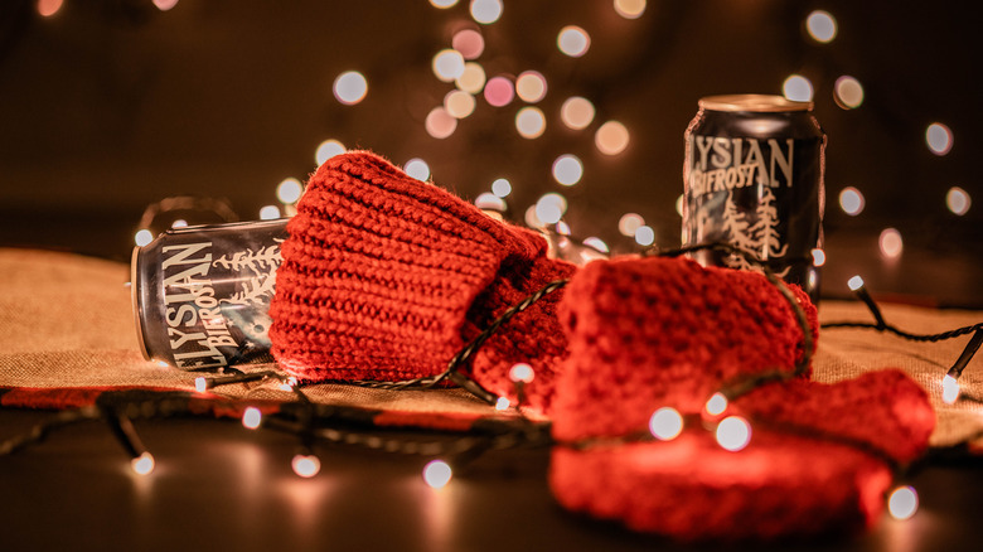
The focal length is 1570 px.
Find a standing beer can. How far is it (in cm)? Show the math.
Position in the image: (756, 183)
Opposite edges: (736, 95), (814, 299)
Span in pixels = sqrt((814 - 736)^2 + (299 - 95)^2) = 218 px
Physical span ≈ 10.3 cm
Depth = focal length * physical span / span in pixels = 1570 * 10.3 / 218 = 74.2 cm
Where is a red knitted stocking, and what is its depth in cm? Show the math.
Position in the image: (682, 368)
Opposite edges: (569, 357), (890, 474)
Span in pixels = sqrt((890 - 569)^2 + (474 - 357)^2) = 342 px
Physical span ≈ 13.1 cm
Depth = focal length * physical span / span in pixels = 1570 * 13.1 / 342 = 60.1 cm
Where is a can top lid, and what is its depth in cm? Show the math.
Position in the image: (753, 103)
Opposite edges: (700, 102), (812, 105)
Span in pixels = sqrt((812 - 700)^2 + (105 - 102)^2) = 112 px
Physical span ≈ 5.3 cm
Depth = focal length * physical span / span in pixels = 1570 * 5.3 / 112 = 74.3 cm
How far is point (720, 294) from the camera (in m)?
0.64
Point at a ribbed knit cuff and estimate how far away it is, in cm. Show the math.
Position in the image: (401, 277)
Opposite edges: (280, 267), (555, 300)
Span in pixels = sqrt((555 - 280)^2 + (300 - 267)^2) = 277 px
Physical span ≈ 12.3 cm
Depth = focal length * physical span / span in pixels = 1570 * 12.3 / 277 = 69.7 cm
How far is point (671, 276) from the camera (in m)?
0.63
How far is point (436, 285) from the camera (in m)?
0.68
